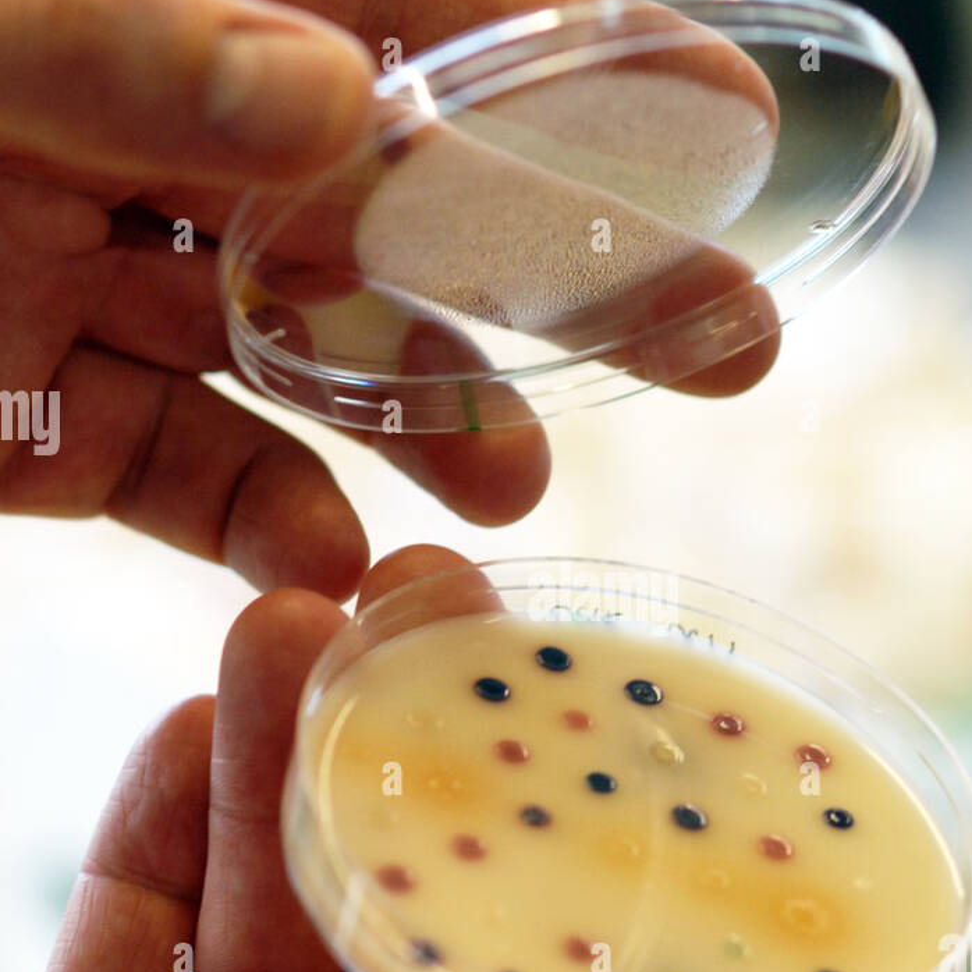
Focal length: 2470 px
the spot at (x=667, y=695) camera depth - 13.1 in.
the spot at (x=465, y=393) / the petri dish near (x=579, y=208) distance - 1.5 in.
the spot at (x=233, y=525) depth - 14.0 in.
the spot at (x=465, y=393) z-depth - 13.5 in.
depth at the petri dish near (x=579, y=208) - 12.4 in.
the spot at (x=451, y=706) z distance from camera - 12.5 in.
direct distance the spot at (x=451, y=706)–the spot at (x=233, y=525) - 2.2 in.
